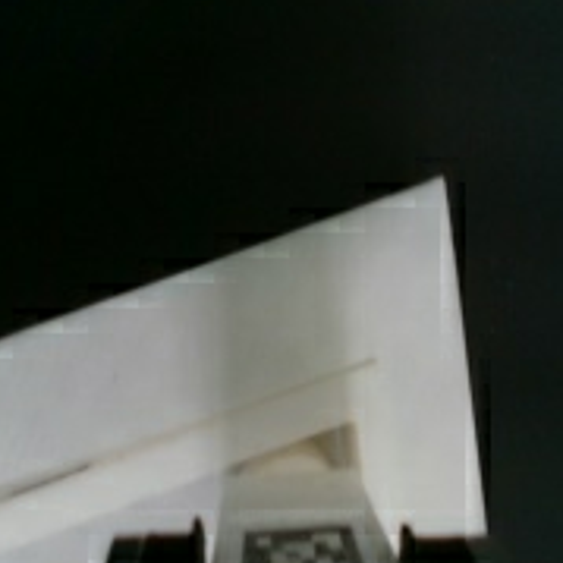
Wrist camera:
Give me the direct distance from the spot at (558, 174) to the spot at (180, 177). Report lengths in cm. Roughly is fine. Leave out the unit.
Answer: 11
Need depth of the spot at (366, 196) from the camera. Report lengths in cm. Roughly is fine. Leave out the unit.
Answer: 14
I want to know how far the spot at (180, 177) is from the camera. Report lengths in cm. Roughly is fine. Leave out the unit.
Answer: 14
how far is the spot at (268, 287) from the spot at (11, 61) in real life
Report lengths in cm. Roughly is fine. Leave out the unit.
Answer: 8
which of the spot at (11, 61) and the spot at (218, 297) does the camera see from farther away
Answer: spot at (11, 61)
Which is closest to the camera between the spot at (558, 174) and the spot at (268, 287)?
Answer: spot at (268, 287)
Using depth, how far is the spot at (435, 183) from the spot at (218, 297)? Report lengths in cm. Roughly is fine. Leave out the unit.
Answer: 5
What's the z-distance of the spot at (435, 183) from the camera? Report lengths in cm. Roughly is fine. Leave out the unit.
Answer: 12
